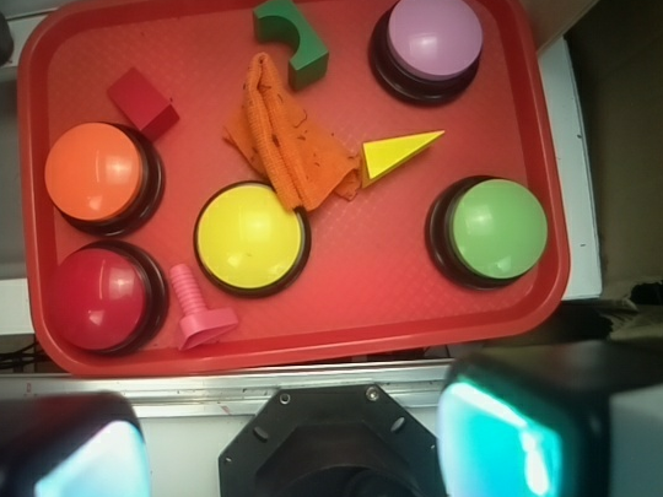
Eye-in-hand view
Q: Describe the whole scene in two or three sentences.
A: A tray seen from above holds several round domed buttons in different colours, along with toy blocks, a pink plastic bolt and a crumpled orange cloth. Dark gripper parts show along the bottom edge of the view, one of them with a bright teal area.
Q: Distance from the red tray near (291, 323) to the orange cloth near (286, 138)?
A: 0.134 meters
Q: Range to the spot at (424, 36)?
A: 0.300 meters
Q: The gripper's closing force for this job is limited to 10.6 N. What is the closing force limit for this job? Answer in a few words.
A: 10.6 N
Q: Looking at this photo, what's the depth of the red tray near (291, 323)?
A: 0.304 meters
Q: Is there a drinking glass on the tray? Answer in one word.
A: No
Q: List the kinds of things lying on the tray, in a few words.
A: Domed buttons, toy blocks, a toy bolt, a cloth
